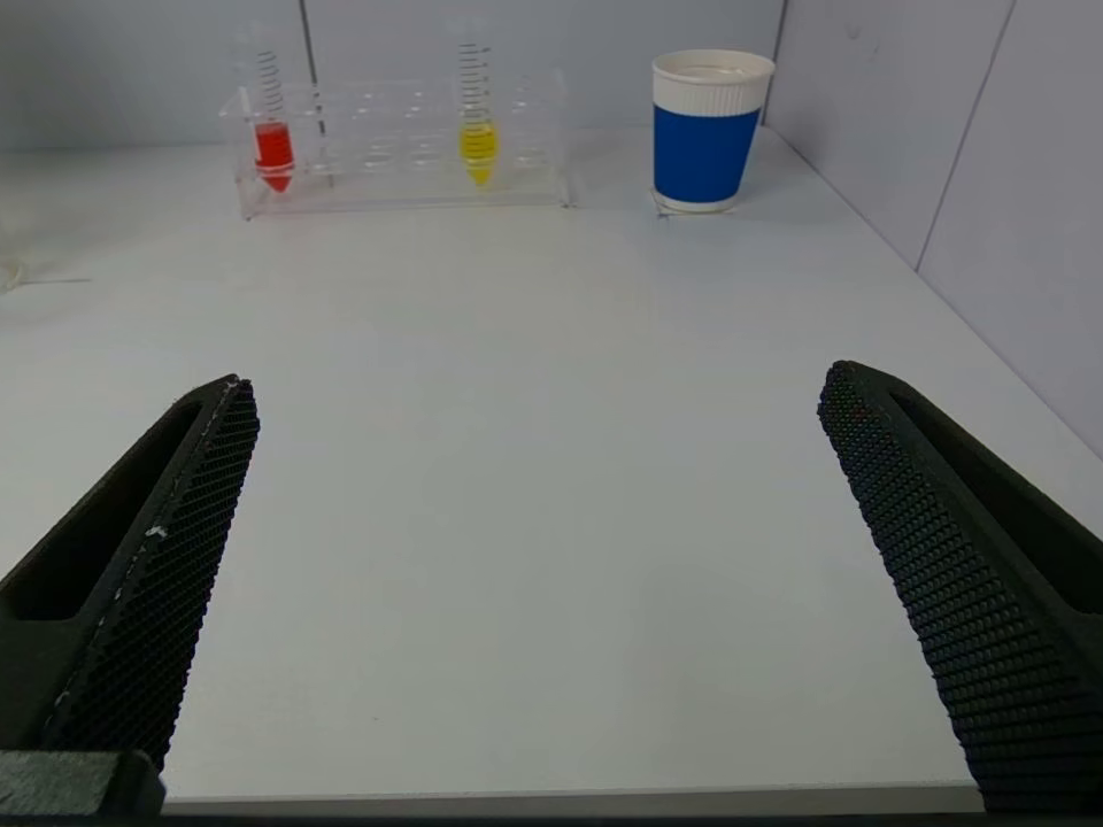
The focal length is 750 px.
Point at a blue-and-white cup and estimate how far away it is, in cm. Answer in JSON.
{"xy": [712, 82], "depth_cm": 45.5}
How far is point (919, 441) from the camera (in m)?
0.099
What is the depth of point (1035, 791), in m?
0.075
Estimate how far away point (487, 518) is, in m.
0.298
